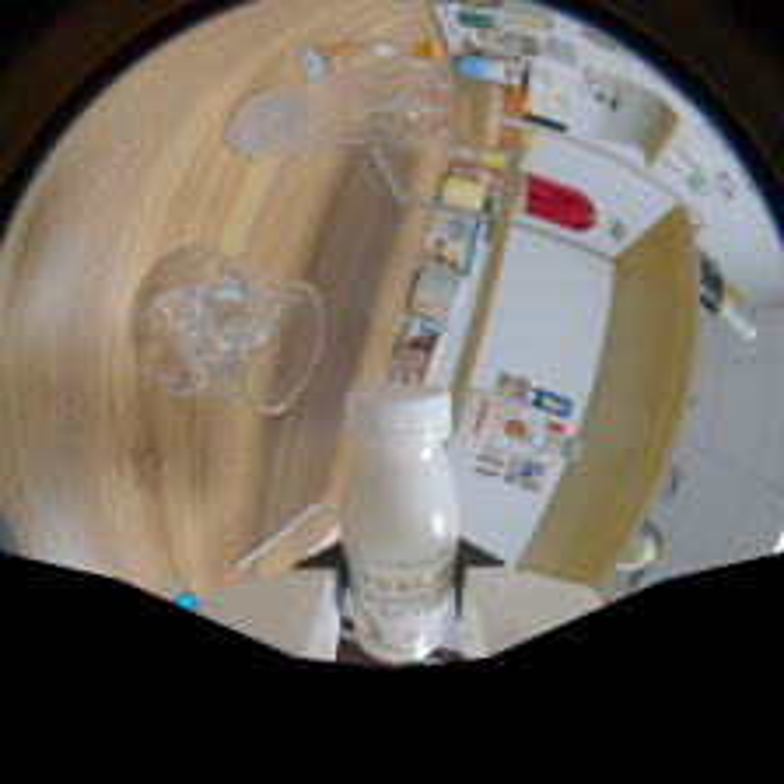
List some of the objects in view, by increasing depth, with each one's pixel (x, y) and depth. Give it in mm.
1. clear plastic bottle: [400, 498]; 91 mm
2. clear glass goblet: [204, 327]; 110 mm
3. red bottle: [540, 197]; 174 mm
4. clear plastic bottle: [488, 418]; 196 mm
5. yellow cup: [456, 190]; 529 mm

